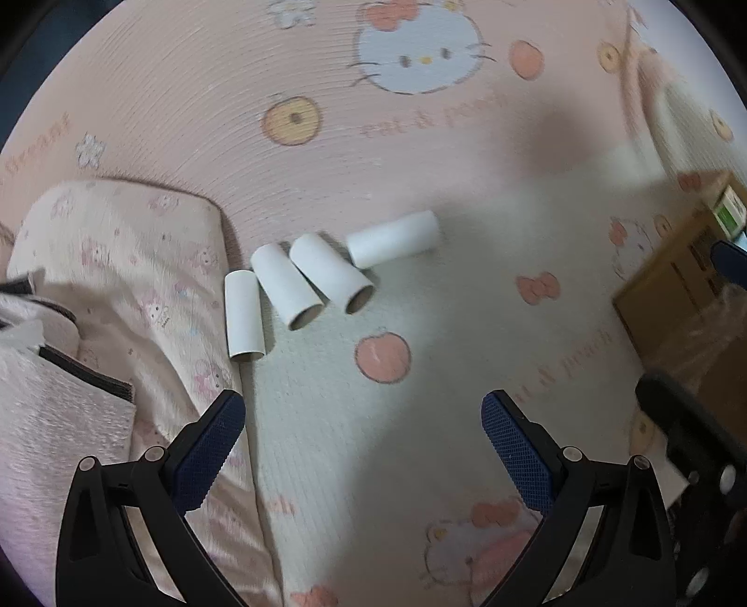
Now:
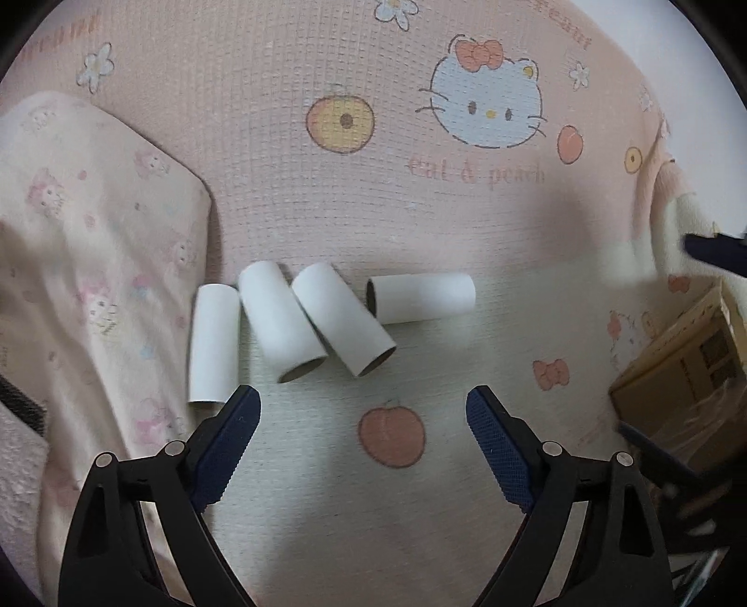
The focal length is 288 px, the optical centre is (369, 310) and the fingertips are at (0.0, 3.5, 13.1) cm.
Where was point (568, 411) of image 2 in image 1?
[561, 324]
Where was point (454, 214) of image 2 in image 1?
[420, 159]
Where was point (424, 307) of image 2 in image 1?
[394, 248]
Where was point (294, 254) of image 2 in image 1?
[292, 231]
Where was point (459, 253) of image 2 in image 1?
[432, 192]
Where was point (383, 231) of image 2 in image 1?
[358, 193]
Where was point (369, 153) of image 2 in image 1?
[324, 135]
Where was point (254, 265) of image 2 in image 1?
[259, 250]
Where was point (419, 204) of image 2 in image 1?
[382, 161]
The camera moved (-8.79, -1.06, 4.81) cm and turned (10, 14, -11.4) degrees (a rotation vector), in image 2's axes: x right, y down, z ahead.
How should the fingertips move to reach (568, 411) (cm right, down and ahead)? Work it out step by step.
In image 1: (561, 324)
Lens distortion: too large to triangulate
Estimated depth ≈ 23.4 cm
Right of the camera ≈ 20.8 cm
Down from the camera ≈ 10.6 cm
From the fingertips = (right, down, depth) - fingertips = (20.8, 10.6, 23.4) - (0.0, 3.5, 13.1) = (20.8, 7.1, 10.3) cm
Between the fingers? no
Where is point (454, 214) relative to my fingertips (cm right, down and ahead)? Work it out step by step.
In image 1: (420, 159)
Lens distortion: noticeable, but triangulation still works here
Corrected for the turn = (420, 159) rotated by (-10, -14, 11.4) degrees = (370, 226)
Shift in x = 370 - 454 = -84 px
Pixels from centre = 370 - 369 = 1 px
Depth = (focal length · move right - pixels from centre · move ahead) / shift = (288 · (-8.79) - 1 · 4.81) / (-84) = (-2531.52 - 4.81) / (-84) = -2536.33 / (-84) = 30.2 cm
Right of the camera ≈ 9.6 cm
Down from the camera ≈ -10.8 cm
From the fingertips = (right, down, depth) - fingertips = (9.6, -10.8, 30.2) - (0.0, 3.5, 13.1) = (9.6, -14.3, 17.1) cm
Between the fingers? no
